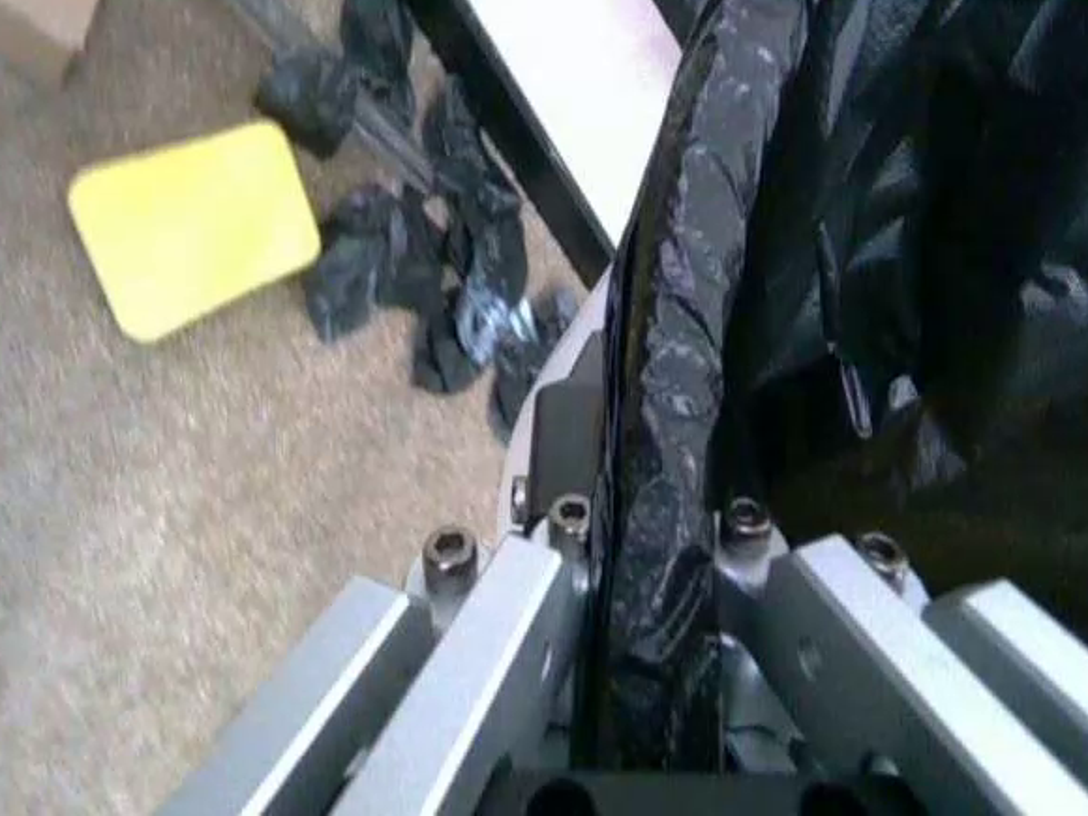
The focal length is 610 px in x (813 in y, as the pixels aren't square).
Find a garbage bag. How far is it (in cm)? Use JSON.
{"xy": [374, 23], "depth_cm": 43.6}
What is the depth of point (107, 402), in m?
0.321
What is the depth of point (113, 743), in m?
0.317
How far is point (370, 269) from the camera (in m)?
0.425
